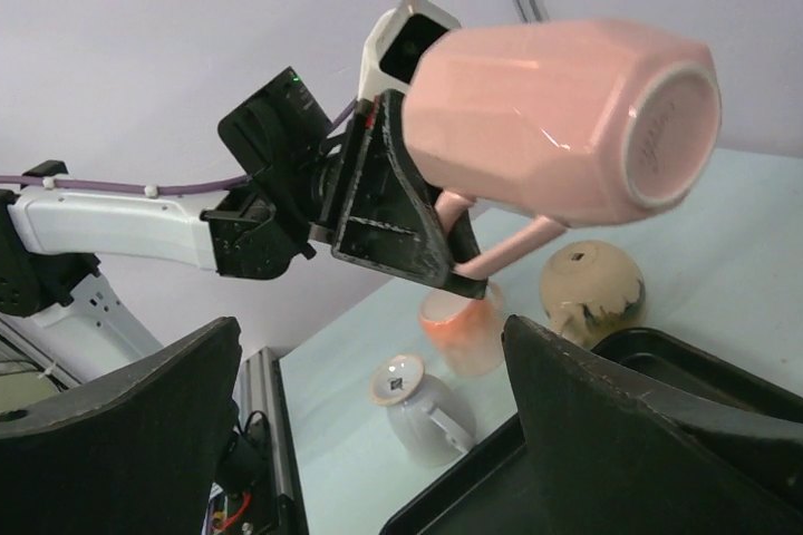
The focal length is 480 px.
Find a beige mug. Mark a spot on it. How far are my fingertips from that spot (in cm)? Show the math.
Where the fingertips would meet: pixel (371, 324), depth ≈ 14.9 cm
Beige mug: pixel (590, 275), depth ≈ 46.4 cm
Forward = object depth − fingertip depth = 46.4 − 14.9 = 31.5 cm
Right of the fingertips ≈ 21.2 cm
Down from the fingertips ≈ -1.1 cm
Distance = √(forward² + right² + down²) = √(31.5² + 21.2² + (-1.1)²) = 38.0 cm
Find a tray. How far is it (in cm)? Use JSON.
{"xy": [482, 498], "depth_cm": 44.1}
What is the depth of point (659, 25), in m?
0.613
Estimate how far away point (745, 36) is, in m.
0.525
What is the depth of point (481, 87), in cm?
18.4
